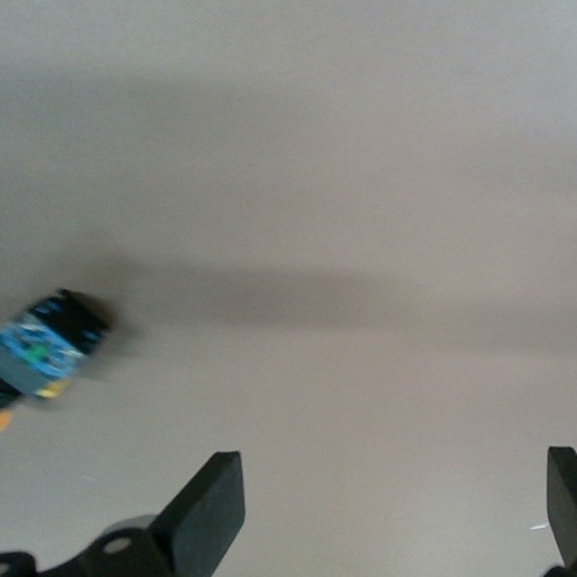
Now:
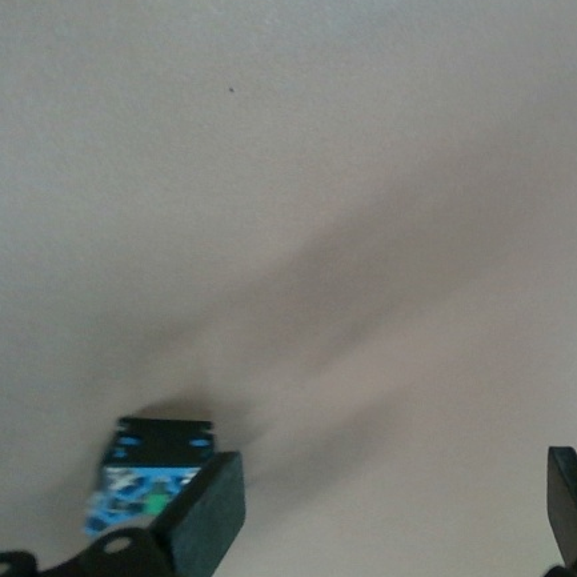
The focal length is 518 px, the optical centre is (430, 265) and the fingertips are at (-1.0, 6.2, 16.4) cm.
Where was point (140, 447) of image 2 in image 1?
[58, 315]
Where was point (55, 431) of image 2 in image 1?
[20, 270]
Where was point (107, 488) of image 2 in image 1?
[18, 324]
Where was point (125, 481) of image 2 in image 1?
[32, 327]
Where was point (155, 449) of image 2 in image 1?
[63, 322]
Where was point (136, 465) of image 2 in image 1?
[45, 324]
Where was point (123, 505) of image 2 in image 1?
[21, 339]
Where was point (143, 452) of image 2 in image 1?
[56, 319]
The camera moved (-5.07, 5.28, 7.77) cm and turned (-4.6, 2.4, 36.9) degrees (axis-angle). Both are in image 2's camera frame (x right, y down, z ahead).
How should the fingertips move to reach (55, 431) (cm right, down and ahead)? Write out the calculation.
Same point in image 1: (20, 270)
Lens distortion: small
Without the rotation = (20, 270) rotated by (4.6, -2.4, -36.9) degrees = (67, 487)
Shift in y = 487 - 431 = 56 px
Pixels from centre = 487 - 265 = 222 px
Depth = (focal length × move down - pixels from centre × move ahead) / shift = (518 × 5.28 - 222 × 7.77) / 56 = (2735.04 - 1724.94) / 56 = 1010.1 / 56 = 18.0 cm
Right of the camera ≈ -13.3 cm
Down from the camera ≈ 5.8 cm
Offset = (right, down, depth) - fingertips = (-13.3, 5.8, 18.0) - (-1.0, 6.2, 16.4) = (-12.3, -0.4, 1.6) cm
Is that point where the fingertips would close? no
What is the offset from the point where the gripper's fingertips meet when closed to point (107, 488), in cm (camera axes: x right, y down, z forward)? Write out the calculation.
Same point in image 1: (18, 324)
Lens distortion: too large to triangulate
Depth ≈ 16.2 cm
Right of the camera ≈ -10.3 cm
Down from the camera ≈ 7.1 cm
Offset = (right, down, depth) - fingertips = (-10.3, 7.1, 16.2) - (-1.0, 6.2, 16.4) = (-9.3, 0.9, -0.2) cm
Is that point where the fingertips would close? no
